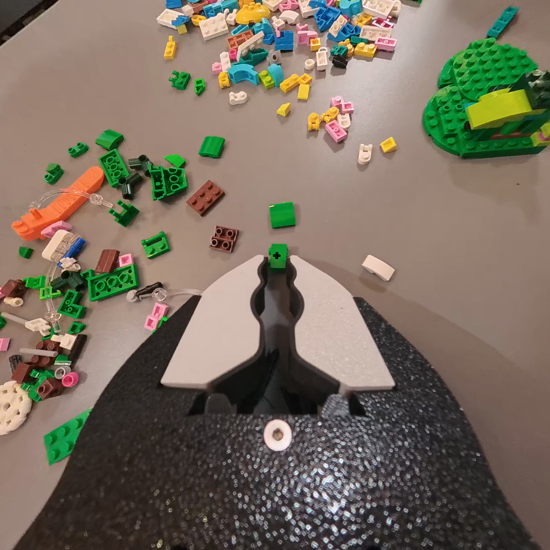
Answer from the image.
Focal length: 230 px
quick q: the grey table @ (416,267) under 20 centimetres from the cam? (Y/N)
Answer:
Y
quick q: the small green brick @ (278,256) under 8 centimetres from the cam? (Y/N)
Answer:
N
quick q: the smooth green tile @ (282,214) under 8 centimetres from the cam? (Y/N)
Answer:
N
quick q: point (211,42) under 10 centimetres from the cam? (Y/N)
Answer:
N
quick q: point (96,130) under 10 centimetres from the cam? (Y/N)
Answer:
N
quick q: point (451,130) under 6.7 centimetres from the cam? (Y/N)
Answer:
N
